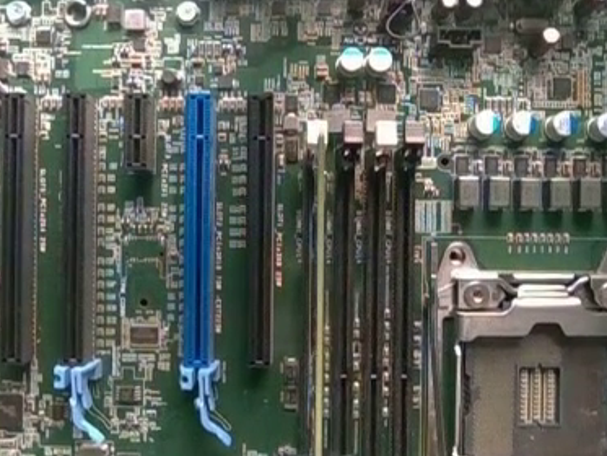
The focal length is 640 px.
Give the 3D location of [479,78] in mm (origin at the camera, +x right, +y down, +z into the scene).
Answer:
(61, -52, 223)

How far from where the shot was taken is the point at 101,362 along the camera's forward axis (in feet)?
0.713

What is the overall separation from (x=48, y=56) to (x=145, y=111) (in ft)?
0.138

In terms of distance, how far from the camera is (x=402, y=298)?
0.220m

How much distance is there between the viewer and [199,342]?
212 mm

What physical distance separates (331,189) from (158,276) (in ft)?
0.216

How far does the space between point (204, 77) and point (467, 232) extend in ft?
0.345

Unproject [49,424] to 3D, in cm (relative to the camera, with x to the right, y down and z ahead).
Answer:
(-8.7, 6.7, 21.7)

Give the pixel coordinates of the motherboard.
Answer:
(140,285)

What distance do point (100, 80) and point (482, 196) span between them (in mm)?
137

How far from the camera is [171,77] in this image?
21.8 cm

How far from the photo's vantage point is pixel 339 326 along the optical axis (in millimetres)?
218

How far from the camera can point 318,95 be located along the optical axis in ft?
0.726

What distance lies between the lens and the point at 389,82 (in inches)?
8.74

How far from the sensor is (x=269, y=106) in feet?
0.701

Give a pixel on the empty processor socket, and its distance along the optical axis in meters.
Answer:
[539, 383], 0.221 meters
